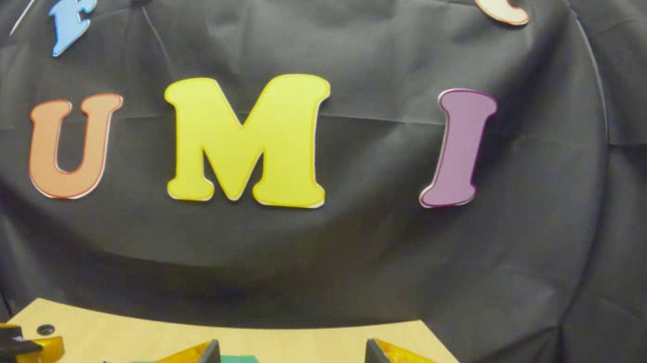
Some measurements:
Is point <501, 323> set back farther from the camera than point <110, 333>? yes
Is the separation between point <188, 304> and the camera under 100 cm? yes
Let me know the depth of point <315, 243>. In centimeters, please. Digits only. 63.3
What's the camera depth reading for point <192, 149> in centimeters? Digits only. 59.7
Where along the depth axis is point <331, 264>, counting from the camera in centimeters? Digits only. 64.3
